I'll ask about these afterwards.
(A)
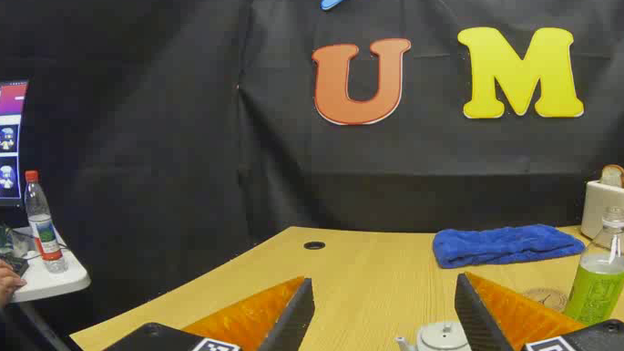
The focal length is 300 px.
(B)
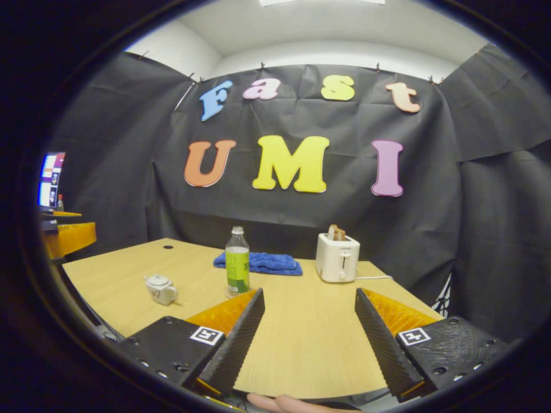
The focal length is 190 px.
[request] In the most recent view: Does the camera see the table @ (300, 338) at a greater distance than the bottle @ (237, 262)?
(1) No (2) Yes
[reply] 1
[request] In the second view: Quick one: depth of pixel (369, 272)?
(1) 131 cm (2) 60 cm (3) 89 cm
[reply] 2
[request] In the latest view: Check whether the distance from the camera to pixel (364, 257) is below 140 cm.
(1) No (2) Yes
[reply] 2
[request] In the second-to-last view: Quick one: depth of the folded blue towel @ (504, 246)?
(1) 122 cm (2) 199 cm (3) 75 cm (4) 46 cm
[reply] 4
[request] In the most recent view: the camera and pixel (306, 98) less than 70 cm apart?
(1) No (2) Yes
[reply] 1
